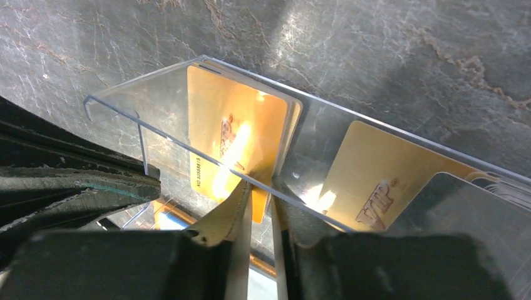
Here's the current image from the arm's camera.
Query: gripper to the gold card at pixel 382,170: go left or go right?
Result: Confirmed: right.
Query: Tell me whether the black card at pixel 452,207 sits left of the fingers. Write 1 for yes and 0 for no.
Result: 0
